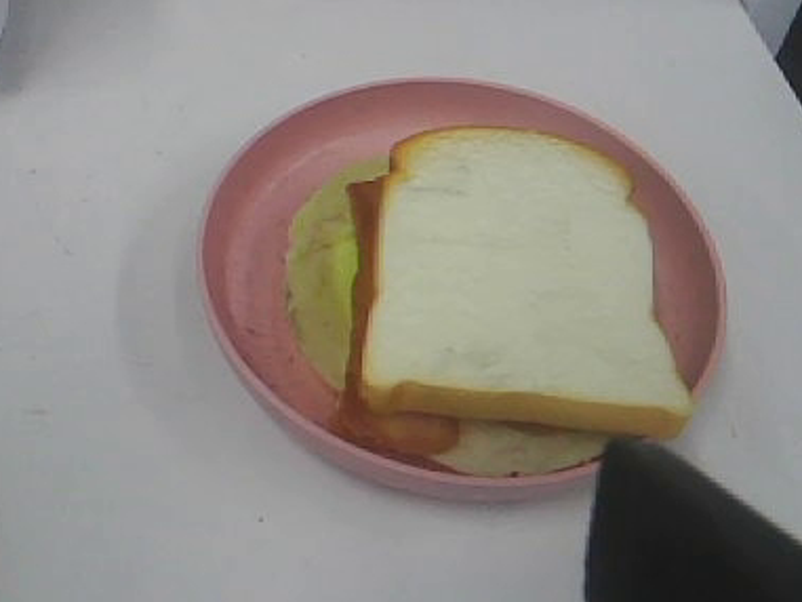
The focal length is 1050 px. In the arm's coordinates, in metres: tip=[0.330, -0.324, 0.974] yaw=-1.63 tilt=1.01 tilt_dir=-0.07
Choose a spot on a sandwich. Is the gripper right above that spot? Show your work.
Sandwich: pixel (510, 289)
Going straight down, the gripper lands: below the image
Error right in the image ≈ 0.090 m
Error up in the image ≈ 0.168 m
Image right, in the arm's axes = (cos(yaw), sin(yaw)) = (cos(-1.63), sin(-1.63)) = (-0.059, -0.998)
Image up, in the arm's axes = (-sin(yaw), cos(yaw)) = (0.998, -0.059)
Move = error right * image right + error up * image up = 0.090 * (-0.059, -0.998) + 0.168 * (0.998, -0.059) = (0.162, -0.100) m
Target = tip + move = (0.330, -0.324) + (0.162, -0.100) = (0.492, -0.424) m
Length of the move = sqrt(0.162^2 + (-0.100)^2) = 0.190 m
Lined up (within 0.02 m)? 0.190 >= 0.02, so no
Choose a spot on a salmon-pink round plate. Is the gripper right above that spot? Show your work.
Salmon-pink round plate: pixel (249, 232)
Going straight down, the gripper lands: below the image
Error right in the image ≈ -0.005 m
Error up in the image ≈ 0.230 m
Image right, in the arm's axes = (cos(yaw), sin(yaw)) = (cos(-1.63), sin(-1.63)) = (-0.059, -0.998)
Image up, in the arm's axes = (-sin(yaw), cos(yaw)) = (0.998, -0.059)
Move = error right * image right + error up * image up = -0.005 * (-0.059, -0.998) + 0.230 * (0.998, -0.059) = (0.230, -0.009) m
Target = tip + move = (0.330, -0.324) + (0.230, -0.009) = (0.560, -0.333) m
Length of the move = sqrt(0.230^2 + (-0.009)^2) = 0.230 m
Lined up (within 0.02 m)? 0.230 >= 0.02, so no
